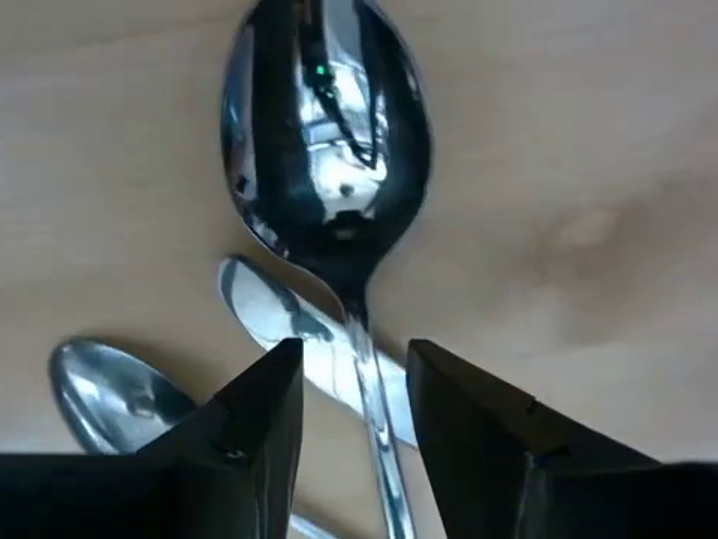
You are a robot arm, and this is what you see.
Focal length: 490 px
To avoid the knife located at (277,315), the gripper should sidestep right.
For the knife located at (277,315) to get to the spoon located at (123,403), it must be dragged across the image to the left.
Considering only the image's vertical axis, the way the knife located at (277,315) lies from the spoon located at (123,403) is up.
